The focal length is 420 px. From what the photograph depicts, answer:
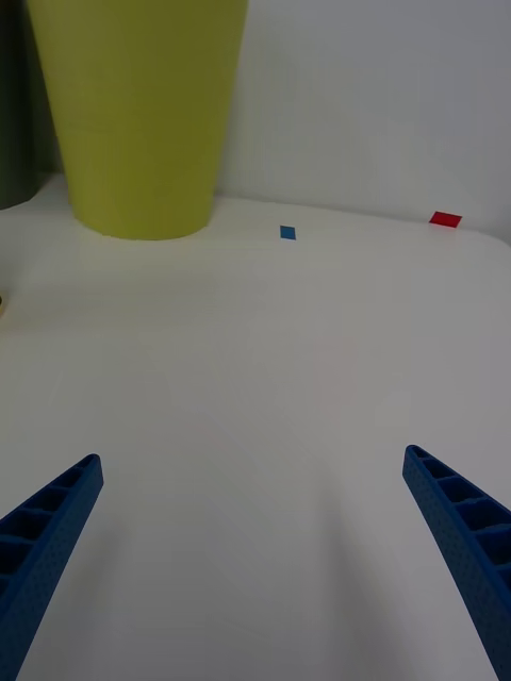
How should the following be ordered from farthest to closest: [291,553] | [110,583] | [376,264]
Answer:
[376,264]
[291,553]
[110,583]

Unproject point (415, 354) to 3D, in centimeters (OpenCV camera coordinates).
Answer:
(14.0, 0.9, 35.5)

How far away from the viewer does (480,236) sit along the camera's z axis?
62.2 cm

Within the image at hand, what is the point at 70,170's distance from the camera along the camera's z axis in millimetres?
421

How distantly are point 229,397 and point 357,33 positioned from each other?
465 millimetres

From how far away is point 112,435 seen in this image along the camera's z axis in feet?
0.800

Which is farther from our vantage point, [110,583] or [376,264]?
[376,264]

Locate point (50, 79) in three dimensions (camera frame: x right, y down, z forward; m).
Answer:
(-0.178, -0.235, 0.367)

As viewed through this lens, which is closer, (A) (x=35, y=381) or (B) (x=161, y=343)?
(A) (x=35, y=381)

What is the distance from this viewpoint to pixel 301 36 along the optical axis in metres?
0.481

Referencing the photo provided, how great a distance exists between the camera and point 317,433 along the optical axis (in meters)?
0.268

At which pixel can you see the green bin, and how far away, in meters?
[137,106], 0.357 meters

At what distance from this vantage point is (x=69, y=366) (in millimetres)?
283

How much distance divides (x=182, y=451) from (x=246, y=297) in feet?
0.599

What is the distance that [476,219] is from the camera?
63.4 cm

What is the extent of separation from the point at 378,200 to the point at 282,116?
0.185 metres

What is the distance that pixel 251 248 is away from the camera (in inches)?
18.52

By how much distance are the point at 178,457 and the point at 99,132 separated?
0.993 ft
